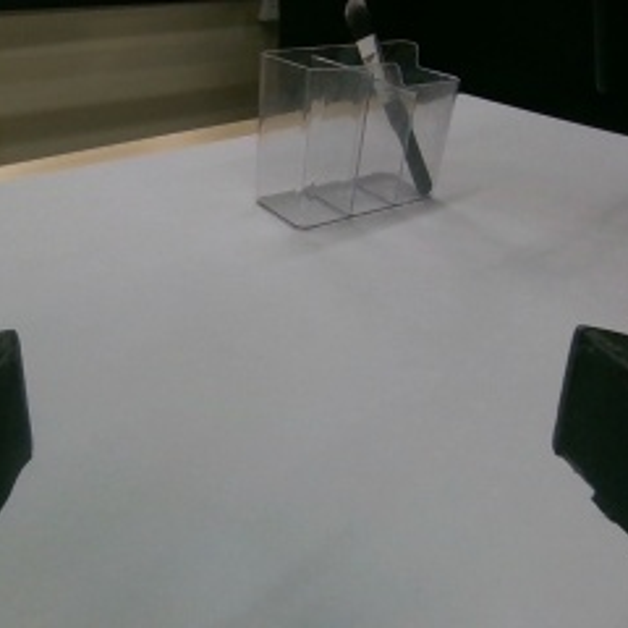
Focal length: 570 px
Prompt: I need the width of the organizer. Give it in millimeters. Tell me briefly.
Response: The width of the organizer is 131 mm.

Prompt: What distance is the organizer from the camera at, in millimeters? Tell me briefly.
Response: Along the camera's viewing axis, the organizer is 346 mm out.

